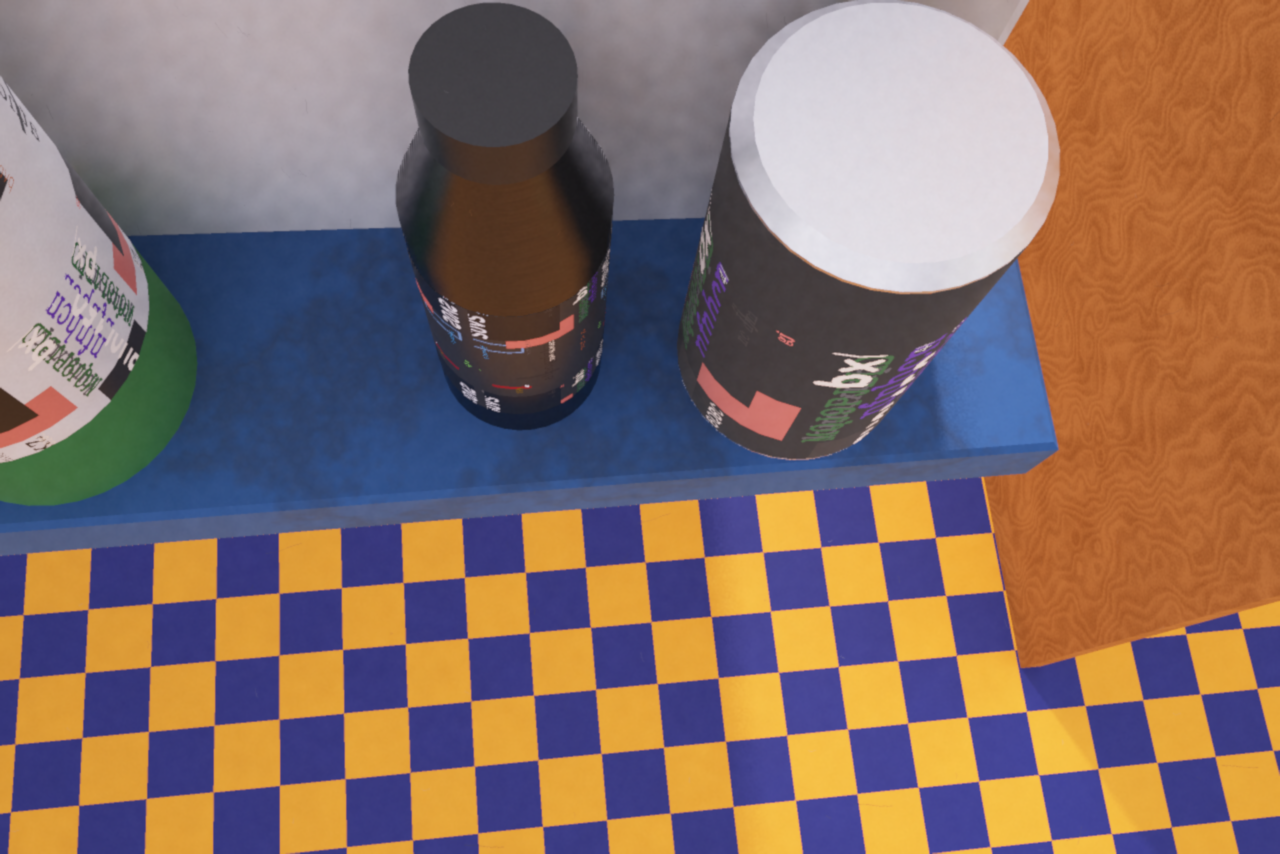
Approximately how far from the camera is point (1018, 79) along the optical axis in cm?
22.8

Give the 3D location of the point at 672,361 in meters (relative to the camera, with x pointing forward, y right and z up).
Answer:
(0.336, 0.010, 0.019)

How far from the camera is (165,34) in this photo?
25.3cm

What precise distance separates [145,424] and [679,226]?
0.531 feet

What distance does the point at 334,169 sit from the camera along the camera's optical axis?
0.311 metres

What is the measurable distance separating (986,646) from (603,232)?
0.936m

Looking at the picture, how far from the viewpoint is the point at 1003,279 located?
351 mm

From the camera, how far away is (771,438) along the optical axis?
1.016 ft

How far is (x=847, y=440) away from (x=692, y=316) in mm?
58

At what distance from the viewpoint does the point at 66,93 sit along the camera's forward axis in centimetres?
27.1

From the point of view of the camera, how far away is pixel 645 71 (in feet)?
0.911

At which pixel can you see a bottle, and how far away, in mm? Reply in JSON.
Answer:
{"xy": [506, 215], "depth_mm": 221}

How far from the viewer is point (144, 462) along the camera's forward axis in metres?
0.315

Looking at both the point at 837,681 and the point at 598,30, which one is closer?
the point at 598,30

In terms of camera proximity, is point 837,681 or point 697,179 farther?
point 837,681

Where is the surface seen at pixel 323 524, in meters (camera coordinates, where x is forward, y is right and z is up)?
(0.337, -0.093, -0.029)

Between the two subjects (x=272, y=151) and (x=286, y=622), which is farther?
(x=286, y=622)
